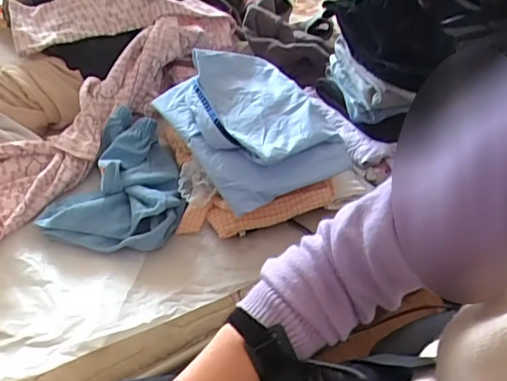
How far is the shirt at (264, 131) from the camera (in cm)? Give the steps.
Edge pixels: (195, 48), (301, 187)
Real span ~ 26.5 cm
Apparent span = sqrt((301 - 195)**2 + (187 - 48)**2) = 175 px
Focal length ~ 510 px
Distance = focal length * real span / apparent span = 510 * 26.5 / 175 = 77.2 cm
